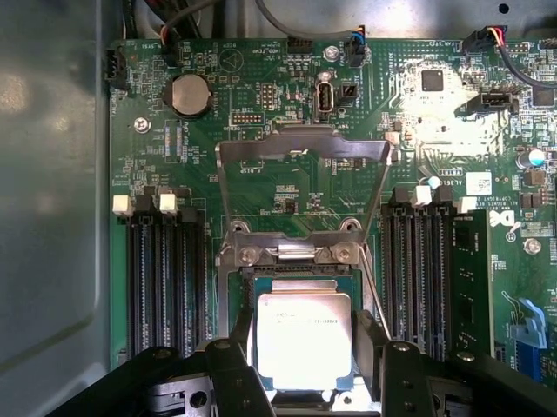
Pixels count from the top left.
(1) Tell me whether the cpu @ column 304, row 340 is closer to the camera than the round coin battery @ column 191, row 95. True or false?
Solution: True
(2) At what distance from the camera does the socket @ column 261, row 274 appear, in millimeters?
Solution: 161 millimeters
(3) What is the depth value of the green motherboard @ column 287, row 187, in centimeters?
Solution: 17.1 centimeters
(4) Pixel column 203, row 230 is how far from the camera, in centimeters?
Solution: 16.6 centimeters
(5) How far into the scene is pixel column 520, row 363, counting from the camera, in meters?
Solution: 0.170 meters
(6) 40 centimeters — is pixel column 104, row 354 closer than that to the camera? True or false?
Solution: True
